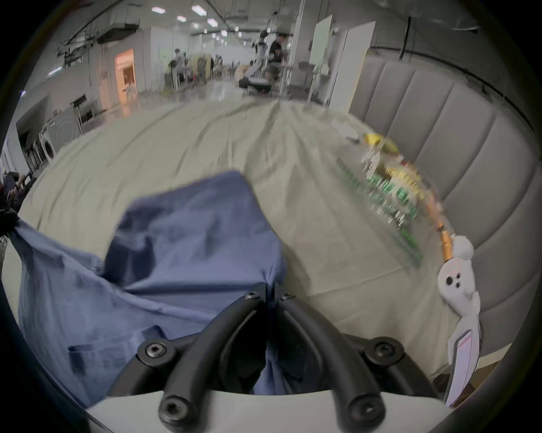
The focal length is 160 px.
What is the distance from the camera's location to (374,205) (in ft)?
0.726

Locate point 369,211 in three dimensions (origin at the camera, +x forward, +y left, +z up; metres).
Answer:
(0.217, -0.151, 0.008)

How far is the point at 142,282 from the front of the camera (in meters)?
0.113

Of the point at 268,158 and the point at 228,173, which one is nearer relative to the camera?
the point at 228,173

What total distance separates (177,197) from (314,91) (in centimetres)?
427.0

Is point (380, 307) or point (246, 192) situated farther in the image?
point (246, 192)

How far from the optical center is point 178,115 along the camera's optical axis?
0.402 m

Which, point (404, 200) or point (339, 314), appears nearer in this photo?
point (339, 314)

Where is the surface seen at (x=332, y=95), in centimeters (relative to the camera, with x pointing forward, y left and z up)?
(231.8, -114.4, 227.5)

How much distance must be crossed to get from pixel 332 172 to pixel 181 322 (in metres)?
0.300

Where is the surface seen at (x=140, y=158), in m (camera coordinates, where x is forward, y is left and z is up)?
(0.240, 0.265, 0.117)

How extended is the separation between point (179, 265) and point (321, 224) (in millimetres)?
165

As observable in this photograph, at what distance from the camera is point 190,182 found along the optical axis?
211 millimetres

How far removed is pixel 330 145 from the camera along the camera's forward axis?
336mm

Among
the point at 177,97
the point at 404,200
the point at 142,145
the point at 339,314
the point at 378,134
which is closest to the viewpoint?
the point at 339,314

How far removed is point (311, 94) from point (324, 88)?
317 mm

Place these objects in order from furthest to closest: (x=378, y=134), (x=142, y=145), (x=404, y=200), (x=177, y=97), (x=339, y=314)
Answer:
(x=177, y=97) → (x=378, y=134) → (x=142, y=145) → (x=404, y=200) → (x=339, y=314)

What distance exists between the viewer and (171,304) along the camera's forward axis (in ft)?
0.374

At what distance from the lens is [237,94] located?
2216 mm

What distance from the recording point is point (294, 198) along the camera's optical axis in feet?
0.703

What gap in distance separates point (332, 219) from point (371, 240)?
62 mm

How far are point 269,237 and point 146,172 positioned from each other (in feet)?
0.794

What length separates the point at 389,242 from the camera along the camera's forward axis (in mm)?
189
